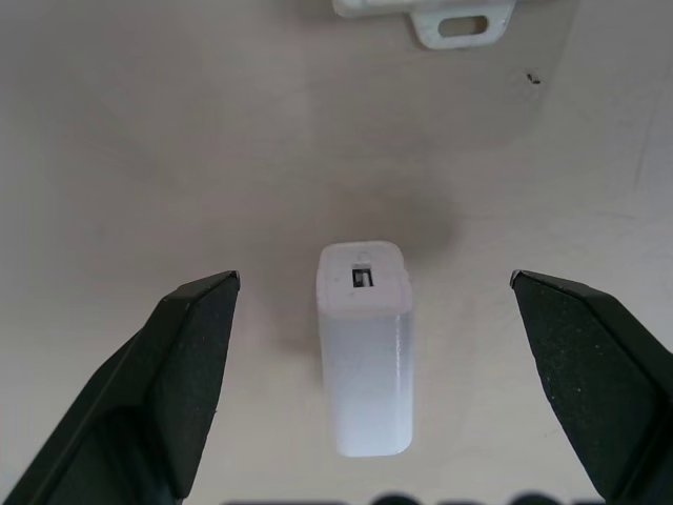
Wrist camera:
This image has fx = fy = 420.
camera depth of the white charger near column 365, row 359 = 4 inches
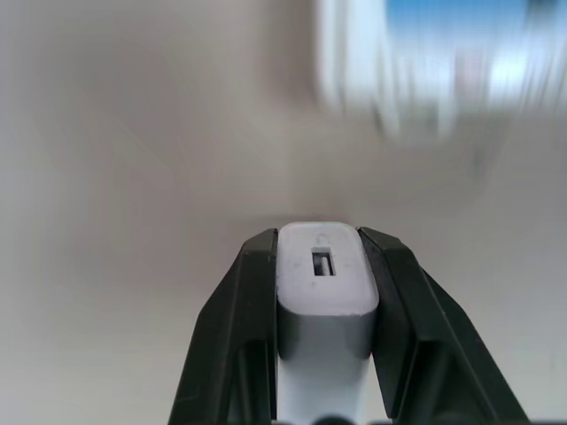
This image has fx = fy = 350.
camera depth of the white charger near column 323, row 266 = 3 inches
